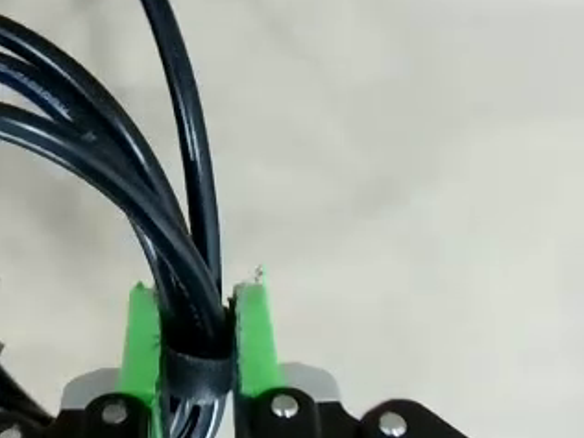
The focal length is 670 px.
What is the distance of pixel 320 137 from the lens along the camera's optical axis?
239 millimetres

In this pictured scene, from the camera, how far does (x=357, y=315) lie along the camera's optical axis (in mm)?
282

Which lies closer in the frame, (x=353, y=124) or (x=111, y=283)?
(x=353, y=124)

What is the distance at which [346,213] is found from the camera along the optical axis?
0.256 m

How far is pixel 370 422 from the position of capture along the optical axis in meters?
0.105

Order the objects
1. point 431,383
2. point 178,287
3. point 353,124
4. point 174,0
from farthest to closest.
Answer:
point 431,383
point 353,124
point 174,0
point 178,287

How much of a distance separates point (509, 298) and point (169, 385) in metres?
0.188

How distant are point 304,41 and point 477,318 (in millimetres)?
149

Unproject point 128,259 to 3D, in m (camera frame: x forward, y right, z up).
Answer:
(0.257, -0.064, -0.017)

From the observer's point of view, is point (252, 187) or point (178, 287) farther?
point (252, 187)

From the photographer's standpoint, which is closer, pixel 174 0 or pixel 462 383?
pixel 174 0

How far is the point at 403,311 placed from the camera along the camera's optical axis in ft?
0.931

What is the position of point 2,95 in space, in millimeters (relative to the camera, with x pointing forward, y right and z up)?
(216, -101, 43)

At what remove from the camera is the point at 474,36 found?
0.226 meters

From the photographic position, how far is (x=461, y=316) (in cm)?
28.9

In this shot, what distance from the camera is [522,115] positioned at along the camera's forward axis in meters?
0.243

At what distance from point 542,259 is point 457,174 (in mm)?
63

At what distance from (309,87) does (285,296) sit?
3.51 inches

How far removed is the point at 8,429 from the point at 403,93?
0.179 m

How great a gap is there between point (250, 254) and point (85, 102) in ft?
0.427

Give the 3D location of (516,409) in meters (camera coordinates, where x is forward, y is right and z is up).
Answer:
(0.325, 0.117, -0.099)

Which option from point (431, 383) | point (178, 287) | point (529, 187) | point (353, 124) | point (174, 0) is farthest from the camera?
point (431, 383)

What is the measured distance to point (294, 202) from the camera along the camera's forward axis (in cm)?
25.1
